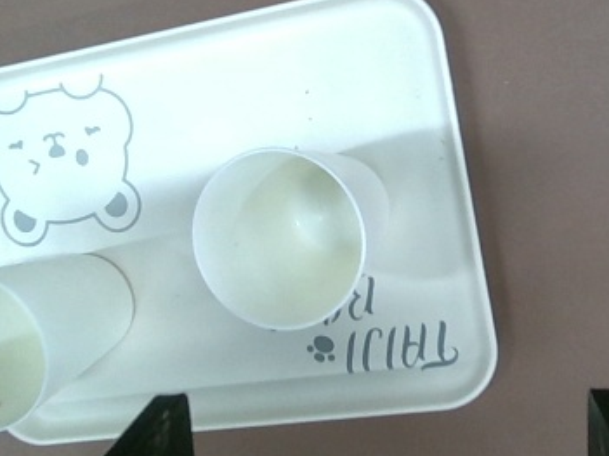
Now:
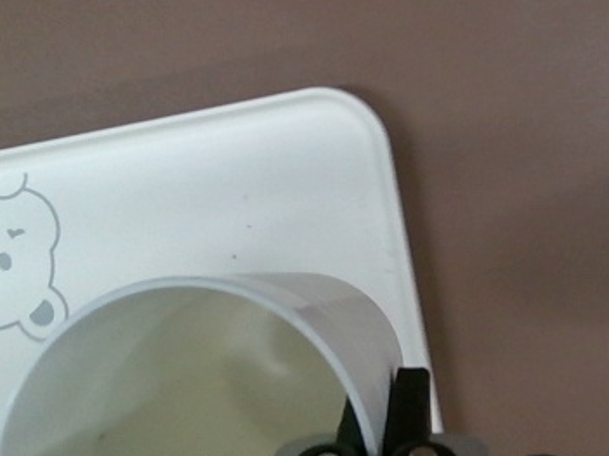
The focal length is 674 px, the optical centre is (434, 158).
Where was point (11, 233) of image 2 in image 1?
[88, 130]
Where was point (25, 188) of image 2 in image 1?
[100, 88]
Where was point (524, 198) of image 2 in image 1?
[570, 84]
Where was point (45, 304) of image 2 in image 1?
[119, 196]
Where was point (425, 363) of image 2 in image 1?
[477, 240]
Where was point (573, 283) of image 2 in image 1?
out of view
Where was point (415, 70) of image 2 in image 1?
out of view
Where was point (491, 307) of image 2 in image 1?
[538, 188]
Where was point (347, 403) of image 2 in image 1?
on the gripper
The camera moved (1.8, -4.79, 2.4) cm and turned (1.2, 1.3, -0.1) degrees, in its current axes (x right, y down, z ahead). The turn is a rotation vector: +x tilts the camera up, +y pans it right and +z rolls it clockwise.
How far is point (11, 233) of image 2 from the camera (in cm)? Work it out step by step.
Same point in image 1: (88, 130)
Lens distortion: small
With the camera's turn undone = (88, 130) rotated by (-1.2, -1.3, 0.1) degrees = (69, 143)
Parallax in y = 143 - 233 = -90 px
Pixels from centre = 143 - 158 = -15 px
Depth = (focal length * move down - pixels from centre * move ahead) / parallax = (674 * (-4.79) - (-15) * 2.4) / (-90) = (-3228.46 - (-36)) / (-90) = -3192.46 / (-90) = 35.5 cm
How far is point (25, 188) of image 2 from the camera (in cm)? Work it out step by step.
Same point in image 1: (100, 88)
Lens distortion: small
With the camera's turn undone = (100, 88) rotated by (-1.2, -1.3, 0.1) degrees = (82, 101)
Parallax in y = 101 - 188 = -87 px
Pixels from centre = 101 - 158 = -57 px
Depth = (focal length * move down - pixels from centre * move ahead) / parallax = (674 * (-4.79) - (-57) * 2.4) / (-87) = (-3228.46 - (-136.8)) / (-87) = -3091.66 / (-87) = 35.5 cm
